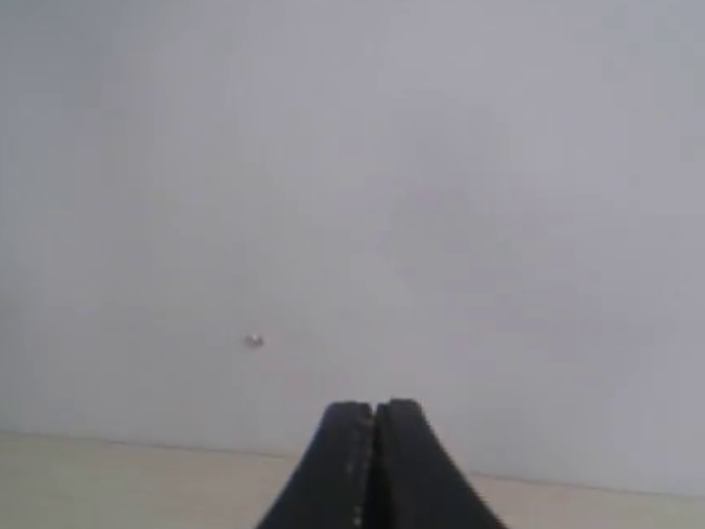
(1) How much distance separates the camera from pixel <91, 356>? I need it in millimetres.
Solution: 832 mm.
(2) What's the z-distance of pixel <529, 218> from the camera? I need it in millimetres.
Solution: 607 mm.
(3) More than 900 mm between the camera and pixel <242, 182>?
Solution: No.
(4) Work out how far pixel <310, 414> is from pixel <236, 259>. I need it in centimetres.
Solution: 16.0 cm.
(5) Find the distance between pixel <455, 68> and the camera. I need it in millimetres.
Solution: 592 mm.
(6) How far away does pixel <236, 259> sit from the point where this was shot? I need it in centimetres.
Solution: 72.2 cm.
